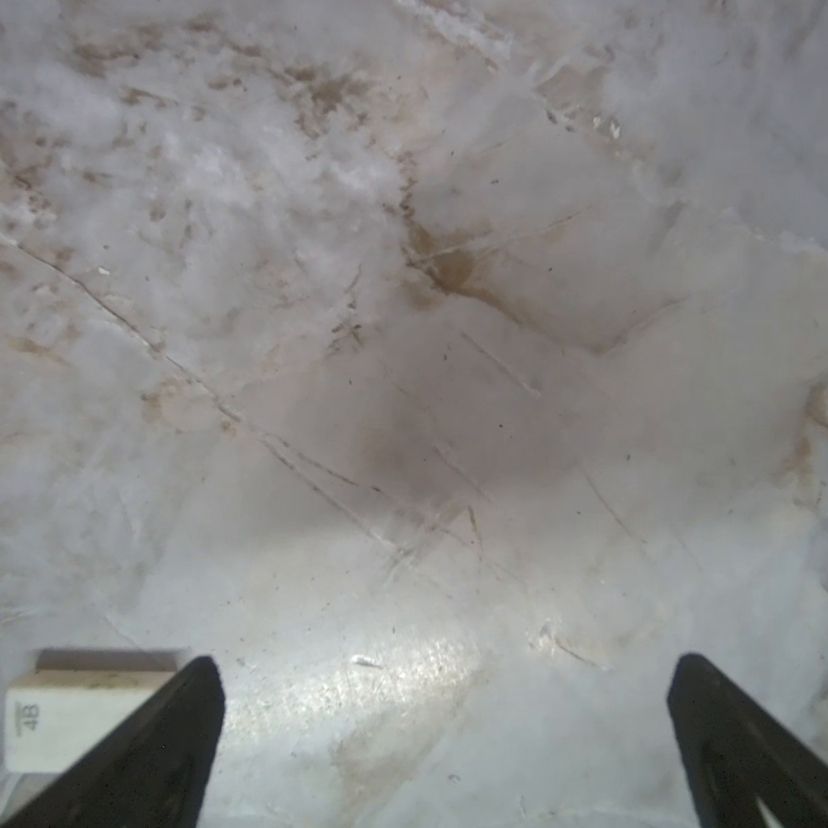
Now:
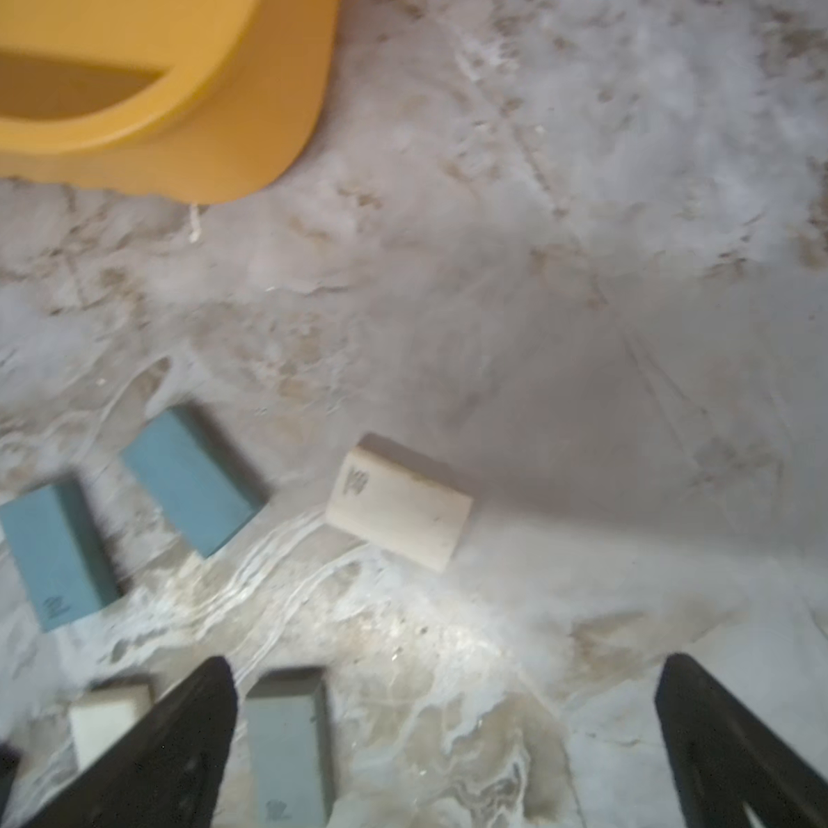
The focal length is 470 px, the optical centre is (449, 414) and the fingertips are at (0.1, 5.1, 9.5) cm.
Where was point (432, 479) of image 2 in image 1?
[123, 673]
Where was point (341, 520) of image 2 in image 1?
[26, 764]
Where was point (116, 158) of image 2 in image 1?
out of view
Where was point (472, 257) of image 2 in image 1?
[83, 426]
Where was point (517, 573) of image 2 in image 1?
[255, 725]
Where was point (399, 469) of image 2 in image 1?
[70, 684]
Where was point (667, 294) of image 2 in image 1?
[296, 388]
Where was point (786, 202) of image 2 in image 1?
[378, 255]
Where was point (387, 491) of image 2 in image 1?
[65, 713]
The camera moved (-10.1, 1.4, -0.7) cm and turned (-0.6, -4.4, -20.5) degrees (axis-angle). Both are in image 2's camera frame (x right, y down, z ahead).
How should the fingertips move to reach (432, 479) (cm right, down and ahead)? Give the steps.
In image 1: (123, 673)
Lens distortion: small
Without the rotation = (123, 673) rotated by (0.6, 4.4, 20.5) degrees = (111, 537)
Parallax in x = 111 − 432 = -321 px
Pixels from centre = 111 − 449 = -338 px
Depth = (focal length × move right − pixels from centre × move ahead) ÷ parallax = (470 × (-10.1) − (-338) × (-0.7)) ÷ (-321) = (-4747 − 236.6) ÷ (-321) = -4983.6 ÷ (-321) = 15.5 cm
Right of the camera = (x − centre x) × depth ÷ focal length = (432 − 449) × 15.5 ÷ 470 = -0.6 cm
Down from the camera = (y − centre y) × depth ÷ focal length = (479 − 414) × 15.5 ÷ 470 = 2.1 cm
From the fingertips = (right, down, depth) − fingertips = (-0.6, 2.1, 15.5) − (0.1, 5.1, 9.5) = (-0.7, -3.0, 6.0) cm
Would the fingertips close on that exact spot? no
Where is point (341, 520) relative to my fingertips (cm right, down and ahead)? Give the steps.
In image 1: (26, 764)
Lens distortion: small
Without the rotation = (26, 764) rotated by (0.6, 4.4, 20.5) degrees = (4, 582)
Parallax in x = 4 − 341 = -337 px
Pixels from centre = 4 − 449 = -445 px
Depth = (focal length × move right − pixels from centre × move ahead) ÷ parallax = (470 × (-10.1) − (-445) × (-0.7)) ÷ (-337) = (-4747 − 311.5) ÷ (-337) = -5058.5 ÷ (-337) = 15.0 cm
Right of the camera ≈ -3.4 cm
Down from the camera ≈ 3.2 cm
From the fingertips = (right, down, depth) − fingertips = (-3.4, 3.2, 15.0) − (0.1, 5.1, 9.5) = (-3.5, -1.9, 5.5) cm
Would the fingertips close on that exact spot? no
